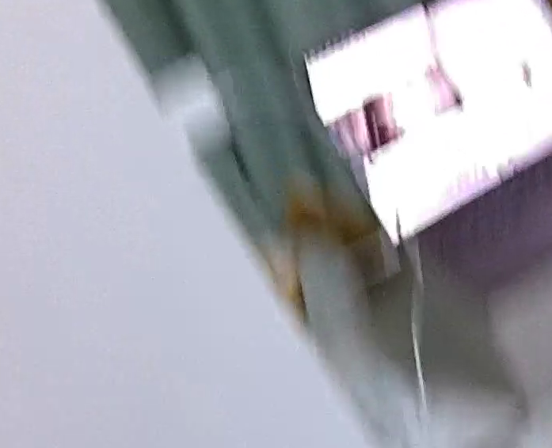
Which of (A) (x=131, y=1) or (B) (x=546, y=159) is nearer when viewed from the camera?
(B) (x=546, y=159)

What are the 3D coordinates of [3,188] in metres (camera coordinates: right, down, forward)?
(-0.222, -0.037, 0.454)

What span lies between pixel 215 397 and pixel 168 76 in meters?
0.709

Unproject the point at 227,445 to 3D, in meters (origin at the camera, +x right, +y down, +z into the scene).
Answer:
(-0.047, 0.193, 0.507)

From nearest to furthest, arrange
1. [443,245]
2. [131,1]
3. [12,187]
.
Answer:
[12,187] → [443,245] → [131,1]

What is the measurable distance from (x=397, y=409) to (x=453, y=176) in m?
0.260

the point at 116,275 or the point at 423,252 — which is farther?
the point at 423,252

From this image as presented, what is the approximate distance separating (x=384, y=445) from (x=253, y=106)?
0.679 meters

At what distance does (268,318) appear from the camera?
0.510 metres

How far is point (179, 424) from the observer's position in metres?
0.496

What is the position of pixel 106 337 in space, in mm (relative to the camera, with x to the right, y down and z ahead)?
(-142, 88, 479)

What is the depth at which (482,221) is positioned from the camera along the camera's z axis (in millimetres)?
579

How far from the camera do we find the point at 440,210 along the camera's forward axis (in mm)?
630

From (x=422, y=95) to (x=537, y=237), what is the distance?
8.46 inches

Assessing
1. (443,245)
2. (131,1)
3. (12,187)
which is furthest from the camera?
(131,1)

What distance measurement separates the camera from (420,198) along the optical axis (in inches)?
24.86

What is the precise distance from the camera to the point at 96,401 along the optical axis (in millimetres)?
480

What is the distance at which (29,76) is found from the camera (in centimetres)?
45.1

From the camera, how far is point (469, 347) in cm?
51.2

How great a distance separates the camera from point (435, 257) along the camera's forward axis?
22.08 inches

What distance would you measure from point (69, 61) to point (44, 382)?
263mm

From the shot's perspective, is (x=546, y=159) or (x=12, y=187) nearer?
(x=12, y=187)

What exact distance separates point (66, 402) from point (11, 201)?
0.568 ft
